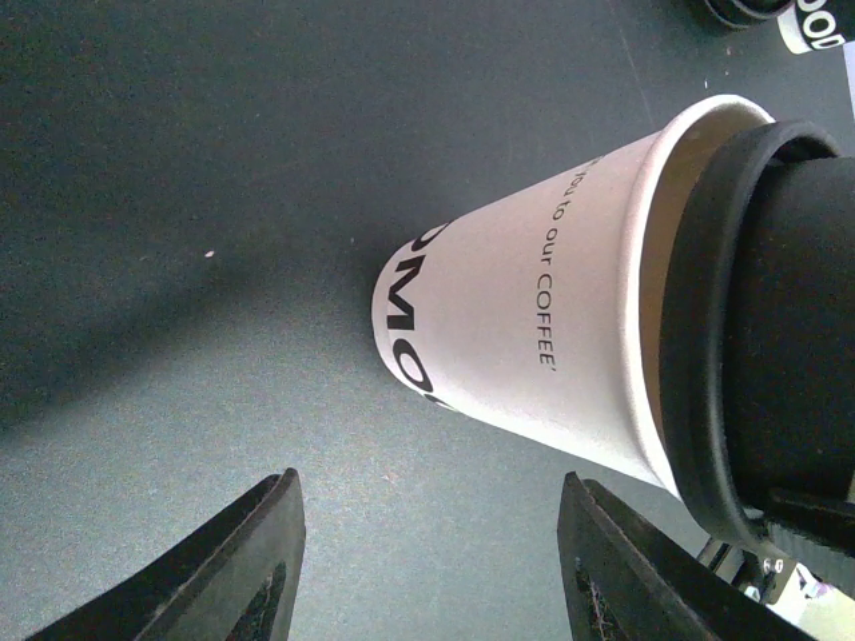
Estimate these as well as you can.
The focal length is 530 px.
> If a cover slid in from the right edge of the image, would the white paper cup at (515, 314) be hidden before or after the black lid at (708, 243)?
after
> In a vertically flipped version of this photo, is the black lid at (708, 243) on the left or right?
right
